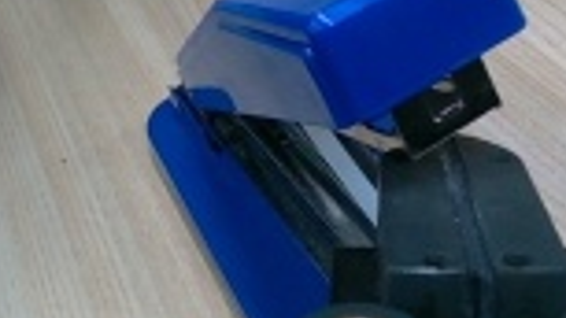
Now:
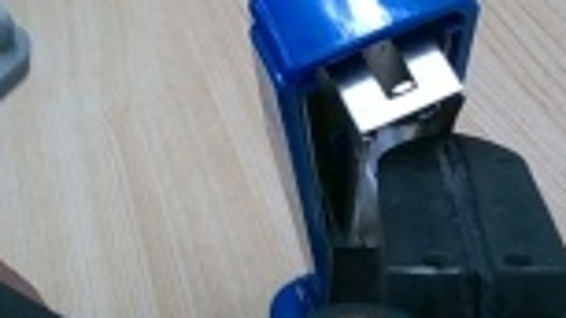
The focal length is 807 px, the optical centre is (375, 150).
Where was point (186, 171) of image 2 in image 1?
[57, 31]
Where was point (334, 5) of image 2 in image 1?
moved
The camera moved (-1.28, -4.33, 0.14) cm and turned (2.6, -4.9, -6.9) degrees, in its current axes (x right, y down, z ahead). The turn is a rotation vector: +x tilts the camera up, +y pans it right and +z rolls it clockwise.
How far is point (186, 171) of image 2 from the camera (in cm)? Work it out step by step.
Same point in image 1: (57, 31)
Lens distortion: small
Without the rotation = (57, 31) rotated by (-2.6, 4.9, 6.9) degrees = (150, 39)
Shift in y = 39 - 171 = -132 px
Pixels from centre = 39 - 150 = -111 px
Depth = (focal length * move down - pixels from centre * move ahead) / shift = (807 * (-4.33) - (-111) * 0.14) / (-132) = (-3494.31 - (-15.54)) / (-132) = -3478.77 / (-132) = 26.4 cm
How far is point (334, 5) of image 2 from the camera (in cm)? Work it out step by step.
Same point in image 1: it moved, so can't triangulate
Estimated depth ≈ 10.1 cm
